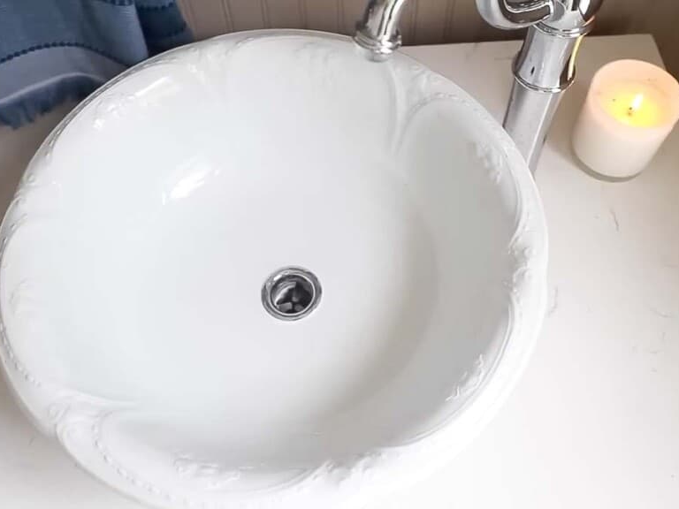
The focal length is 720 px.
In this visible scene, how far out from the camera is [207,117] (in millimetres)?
660

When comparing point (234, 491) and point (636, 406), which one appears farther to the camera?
point (636, 406)

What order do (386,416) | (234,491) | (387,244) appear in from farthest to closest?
(387,244) > (386,416) > (234,491)

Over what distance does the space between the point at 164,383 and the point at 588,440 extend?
341 millimetres

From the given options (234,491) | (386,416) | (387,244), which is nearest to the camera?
(234,491)

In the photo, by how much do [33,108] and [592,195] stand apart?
55 centimetres

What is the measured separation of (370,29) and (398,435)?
26 cm

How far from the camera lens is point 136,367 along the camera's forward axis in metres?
0.57

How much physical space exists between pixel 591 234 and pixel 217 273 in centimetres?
35

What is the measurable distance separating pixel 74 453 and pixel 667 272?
52cm

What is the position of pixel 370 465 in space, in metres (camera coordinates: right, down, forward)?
(0.02, 0.14, 0.46)

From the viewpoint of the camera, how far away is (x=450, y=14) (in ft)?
2.55

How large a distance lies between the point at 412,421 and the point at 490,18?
0.87ft

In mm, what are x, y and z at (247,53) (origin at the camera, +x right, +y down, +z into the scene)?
(-80, -176, 633)

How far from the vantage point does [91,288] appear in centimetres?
59

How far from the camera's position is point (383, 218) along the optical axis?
2.12 feet

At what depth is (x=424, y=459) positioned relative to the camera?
465 mm

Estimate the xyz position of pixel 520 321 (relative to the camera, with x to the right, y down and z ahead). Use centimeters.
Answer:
(13, 5, 50)

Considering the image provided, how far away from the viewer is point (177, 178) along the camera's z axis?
0.67 meters

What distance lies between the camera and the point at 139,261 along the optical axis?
0.63 meters

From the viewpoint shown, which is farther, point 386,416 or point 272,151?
point 272,151

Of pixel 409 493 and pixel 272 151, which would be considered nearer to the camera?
pixel 409 493

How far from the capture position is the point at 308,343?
1.95 ft
